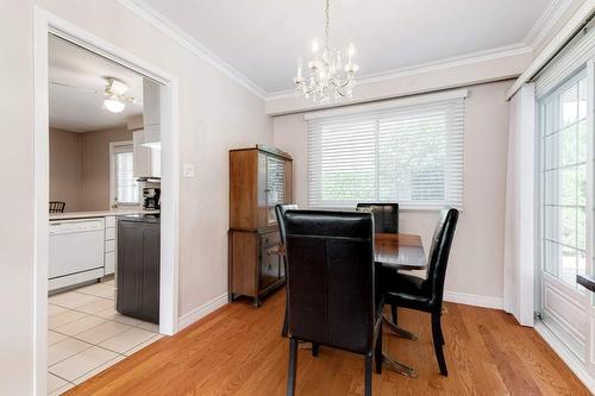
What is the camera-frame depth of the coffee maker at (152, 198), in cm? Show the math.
Edge pixels: (149, 187), (149, 208)
Real size across the line of sight ≈ 29.4 cm
Apparent size = 208 - 187 = 21 px
Focal length ≈ 270 px
Distance from the camera = focal length · real size / apparent size = 270 · 29.4 / 21 = 378.0 cm
